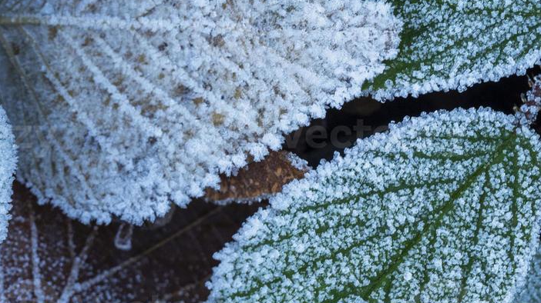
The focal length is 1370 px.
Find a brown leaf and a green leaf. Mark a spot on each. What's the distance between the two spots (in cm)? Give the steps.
Brown leaf: pixel (258, 179), depth ≈ 20.0 cm
Green leaf: pixel (373, 293), depth ≈ 19.3 cm
Gap in the image plane ≈ 2.3 cm
Depth gap = 20.0 - 19.3 = 0.7 cm
Straight-line distance = sqrt(gap in the image plane^2 + depth gap^2) = sqrt(2.3^2 + 0.7^2) = 2.4 cm
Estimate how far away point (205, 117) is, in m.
0.197
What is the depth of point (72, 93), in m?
0.201
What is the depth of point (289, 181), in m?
0.200
